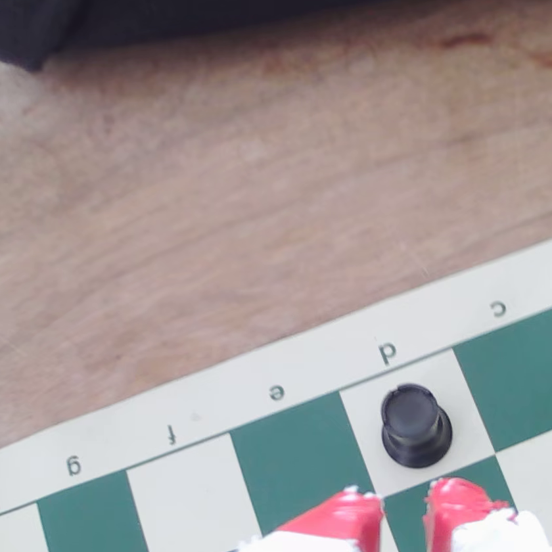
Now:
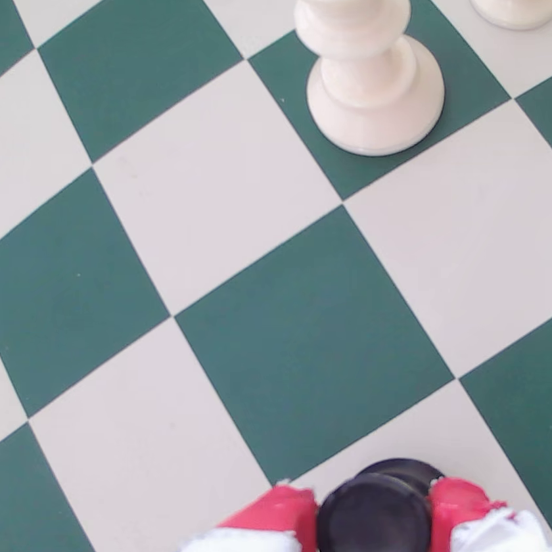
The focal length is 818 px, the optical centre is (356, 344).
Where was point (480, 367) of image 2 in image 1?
out of view
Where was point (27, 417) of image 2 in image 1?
out of view
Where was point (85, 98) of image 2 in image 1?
out of view
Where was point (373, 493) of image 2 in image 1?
out of view
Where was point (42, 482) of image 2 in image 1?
out of view
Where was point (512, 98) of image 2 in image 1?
out of view
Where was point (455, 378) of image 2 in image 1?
out of view
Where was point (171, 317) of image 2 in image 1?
out of view
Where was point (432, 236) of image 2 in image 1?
out of view
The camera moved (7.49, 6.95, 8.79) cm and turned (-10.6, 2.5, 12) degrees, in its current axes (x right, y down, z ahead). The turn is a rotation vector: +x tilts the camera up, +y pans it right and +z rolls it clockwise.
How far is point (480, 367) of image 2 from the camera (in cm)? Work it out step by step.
Match in image 1: out of view, so can't triangulate
Depth ≈ 14.0 cm
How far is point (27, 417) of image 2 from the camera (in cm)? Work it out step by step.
Match in image 1: out of view, so can't triangulate
Depth ≈ 15.2 cm
